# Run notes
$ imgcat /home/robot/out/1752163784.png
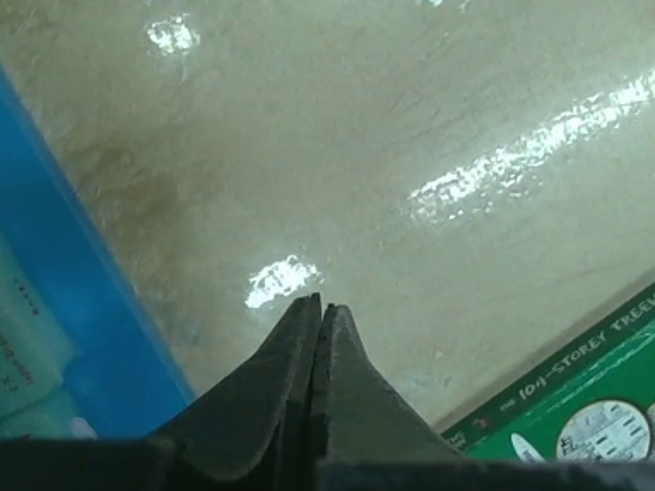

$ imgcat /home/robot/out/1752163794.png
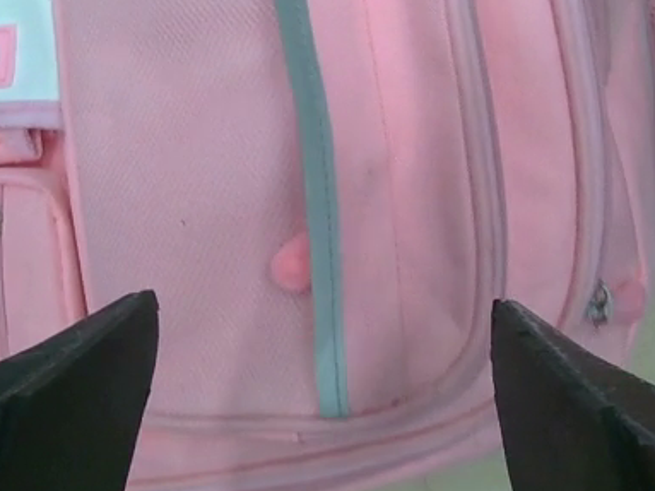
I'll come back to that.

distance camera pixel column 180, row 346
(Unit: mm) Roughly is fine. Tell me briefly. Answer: Estimated at 228 millimeters.
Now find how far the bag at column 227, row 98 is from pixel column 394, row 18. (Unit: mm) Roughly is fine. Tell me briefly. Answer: Somewhere around 59 millimeters.
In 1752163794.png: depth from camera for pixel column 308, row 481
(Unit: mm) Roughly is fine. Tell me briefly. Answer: 247 millimeters.
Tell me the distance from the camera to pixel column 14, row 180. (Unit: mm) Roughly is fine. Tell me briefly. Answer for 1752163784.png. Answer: About 258 millimeters.
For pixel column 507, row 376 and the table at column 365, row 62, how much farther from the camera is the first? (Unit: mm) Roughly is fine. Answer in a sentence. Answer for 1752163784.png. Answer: I'd say 45 millimeters.
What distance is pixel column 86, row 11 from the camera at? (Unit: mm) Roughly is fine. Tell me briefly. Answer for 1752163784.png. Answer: About 251 millimeters from the camera.
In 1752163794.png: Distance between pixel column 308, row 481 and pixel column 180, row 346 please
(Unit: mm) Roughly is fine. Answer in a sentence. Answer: They're about 69 millimeters apart.
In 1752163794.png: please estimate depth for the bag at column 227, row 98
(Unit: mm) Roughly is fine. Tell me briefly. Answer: Looks like 214 millimeters.
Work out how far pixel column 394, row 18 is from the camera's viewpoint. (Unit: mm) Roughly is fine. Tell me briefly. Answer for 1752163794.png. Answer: Somewhere near 198 millimeters.
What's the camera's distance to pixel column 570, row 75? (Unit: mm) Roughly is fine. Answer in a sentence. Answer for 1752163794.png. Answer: The camera is 199 millimeters from pixel column 570, row 75.
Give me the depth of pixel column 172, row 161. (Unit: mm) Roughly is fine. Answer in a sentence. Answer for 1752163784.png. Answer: Pixel column 172, row 161 sits about 270 millimeters away.
